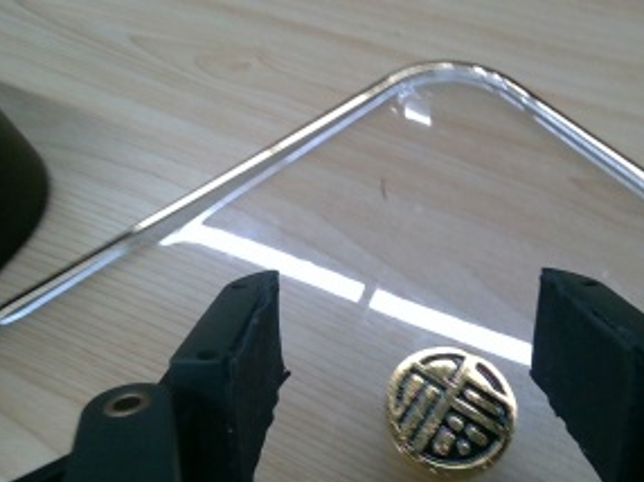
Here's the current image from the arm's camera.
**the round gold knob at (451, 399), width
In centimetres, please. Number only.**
3.2

